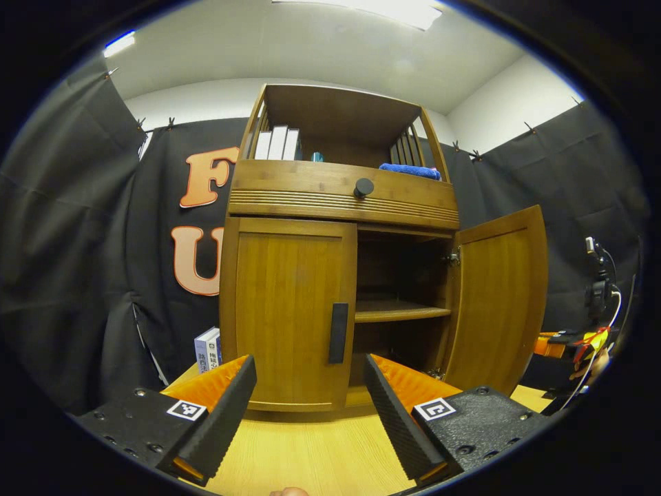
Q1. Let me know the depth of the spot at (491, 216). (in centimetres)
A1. 93.5

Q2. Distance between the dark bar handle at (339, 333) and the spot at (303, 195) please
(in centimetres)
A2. 32.8

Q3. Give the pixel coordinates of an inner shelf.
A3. (399, 313)

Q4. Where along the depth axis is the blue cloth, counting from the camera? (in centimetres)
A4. 54.5

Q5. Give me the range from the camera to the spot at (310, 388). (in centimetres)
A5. 39.9

